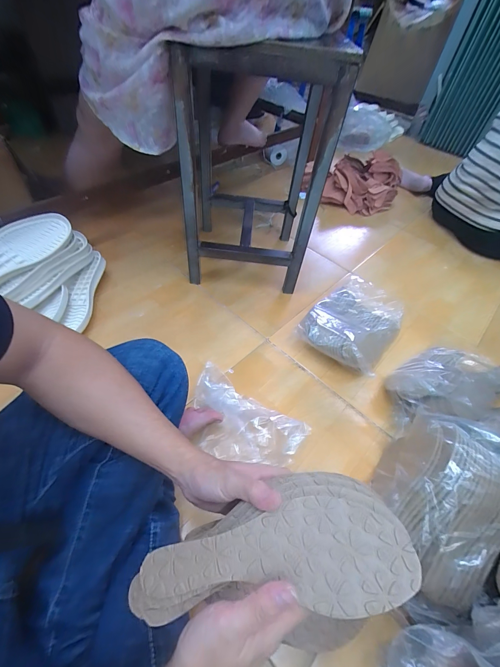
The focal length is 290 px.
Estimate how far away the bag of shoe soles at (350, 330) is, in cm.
73.9
